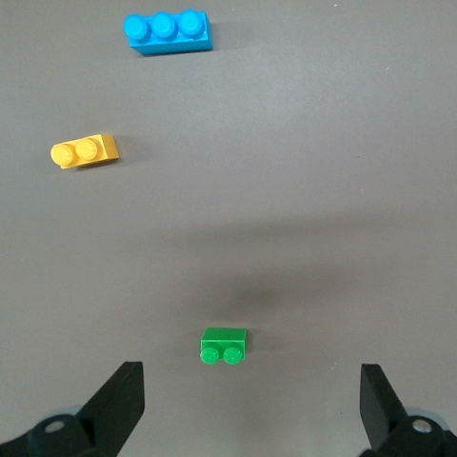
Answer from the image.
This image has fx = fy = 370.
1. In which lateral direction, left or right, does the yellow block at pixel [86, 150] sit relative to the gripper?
Left
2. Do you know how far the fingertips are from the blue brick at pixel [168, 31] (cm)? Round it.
41 centimetres
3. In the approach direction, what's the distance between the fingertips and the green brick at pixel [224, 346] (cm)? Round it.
36 centimetres
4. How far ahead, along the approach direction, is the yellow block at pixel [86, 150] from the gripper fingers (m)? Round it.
0.30 metres
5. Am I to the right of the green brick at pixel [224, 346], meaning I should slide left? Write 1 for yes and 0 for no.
1
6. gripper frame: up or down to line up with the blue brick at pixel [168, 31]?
Up
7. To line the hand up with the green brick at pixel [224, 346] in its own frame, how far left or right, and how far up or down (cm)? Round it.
Left by 7 centimetres, down by 13 centimetres
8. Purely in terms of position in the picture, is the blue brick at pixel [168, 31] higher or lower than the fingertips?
Higher
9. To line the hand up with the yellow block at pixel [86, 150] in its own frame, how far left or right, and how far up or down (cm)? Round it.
Left by 23 centimetres, up by 14 centimetres
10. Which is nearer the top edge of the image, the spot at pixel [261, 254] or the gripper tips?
The spot at pixel [261, 254]
